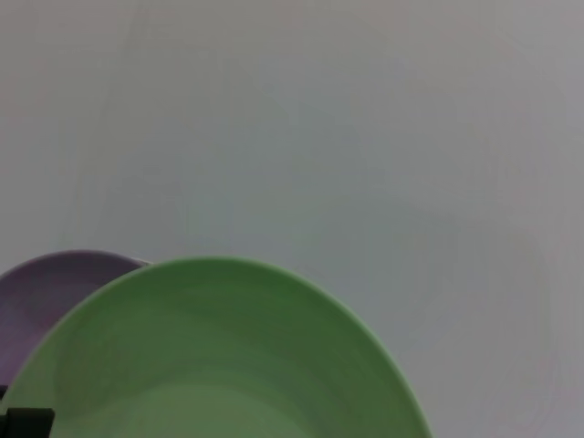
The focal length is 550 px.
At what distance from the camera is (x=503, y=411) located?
1.591 ft

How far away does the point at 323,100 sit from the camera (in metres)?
0.539

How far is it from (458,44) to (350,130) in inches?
5.13

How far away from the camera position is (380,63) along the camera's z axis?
1.766ft

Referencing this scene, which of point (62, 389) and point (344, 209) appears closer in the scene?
point (62, 389)

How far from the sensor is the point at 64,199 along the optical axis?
55.0cm

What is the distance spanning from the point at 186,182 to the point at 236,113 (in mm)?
84

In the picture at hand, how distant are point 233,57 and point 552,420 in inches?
17.61

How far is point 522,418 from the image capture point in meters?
0.483

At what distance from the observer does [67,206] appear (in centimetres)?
54.8

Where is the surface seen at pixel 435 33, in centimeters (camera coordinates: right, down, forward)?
(13.2, -18.0, 53.5)

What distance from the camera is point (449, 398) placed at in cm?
49.1

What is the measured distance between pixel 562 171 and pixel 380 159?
0.162 metres

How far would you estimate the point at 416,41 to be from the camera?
21.13 inches

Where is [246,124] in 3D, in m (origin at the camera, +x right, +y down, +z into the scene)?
(-0.051, -0.095, 0.545)

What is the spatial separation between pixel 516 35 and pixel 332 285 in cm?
29.2

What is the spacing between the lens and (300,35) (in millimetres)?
552

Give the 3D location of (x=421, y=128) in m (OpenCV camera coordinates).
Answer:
(0.116, -0.087, 0.525)

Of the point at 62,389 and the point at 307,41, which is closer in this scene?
the point at 62,389

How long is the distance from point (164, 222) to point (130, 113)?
11.9cm

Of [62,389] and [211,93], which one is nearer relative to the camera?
[62,389]
